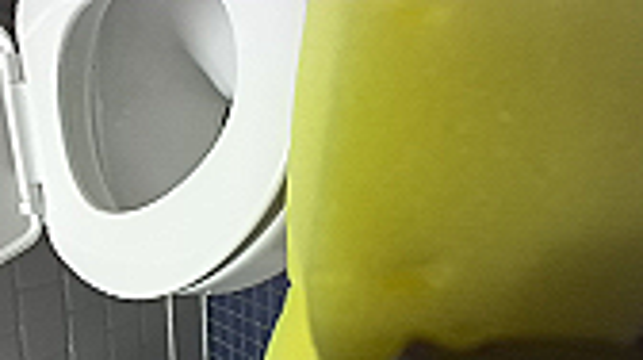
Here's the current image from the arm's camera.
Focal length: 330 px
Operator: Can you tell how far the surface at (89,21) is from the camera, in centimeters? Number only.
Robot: 38.4
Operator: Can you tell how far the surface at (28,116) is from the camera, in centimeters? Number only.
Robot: 41.6
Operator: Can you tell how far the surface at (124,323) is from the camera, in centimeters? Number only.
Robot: 83.3
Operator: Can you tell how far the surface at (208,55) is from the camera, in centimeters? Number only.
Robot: 48.2
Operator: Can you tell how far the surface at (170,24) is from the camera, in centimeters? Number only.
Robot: 45.9
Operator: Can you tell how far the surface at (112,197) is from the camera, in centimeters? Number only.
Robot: 42.6
